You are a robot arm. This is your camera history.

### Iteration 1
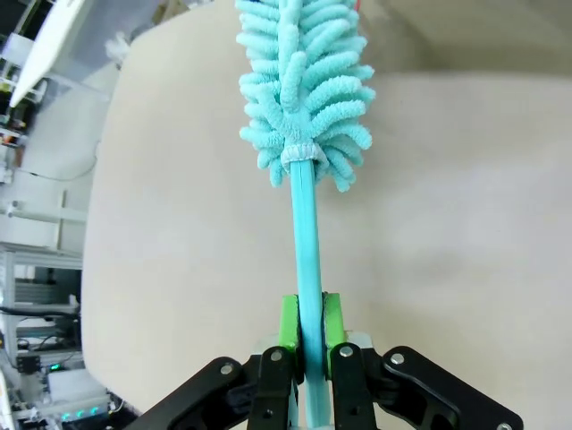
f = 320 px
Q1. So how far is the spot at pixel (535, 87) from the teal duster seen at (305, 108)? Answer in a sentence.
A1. I get 8.8 inches.


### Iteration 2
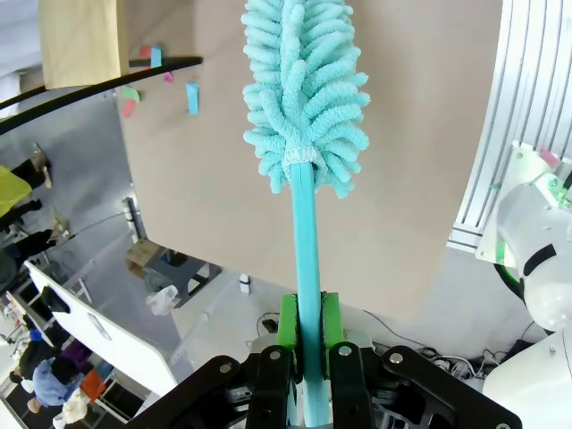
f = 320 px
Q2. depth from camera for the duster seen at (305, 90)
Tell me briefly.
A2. Around 5.2 inches.

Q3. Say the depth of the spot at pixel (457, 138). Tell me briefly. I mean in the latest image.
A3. Depth: 14.2 inches.

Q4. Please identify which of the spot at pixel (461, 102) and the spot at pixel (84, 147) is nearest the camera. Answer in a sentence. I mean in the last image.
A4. The closer one is the spot at pixel (461, 102).

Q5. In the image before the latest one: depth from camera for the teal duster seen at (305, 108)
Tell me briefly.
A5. About 5.2 inches.

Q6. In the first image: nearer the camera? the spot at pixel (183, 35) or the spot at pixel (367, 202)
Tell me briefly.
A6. Going with the spot at pixel (367, 202).

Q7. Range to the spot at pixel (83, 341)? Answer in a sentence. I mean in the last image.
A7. It's about 64.8 inches away.

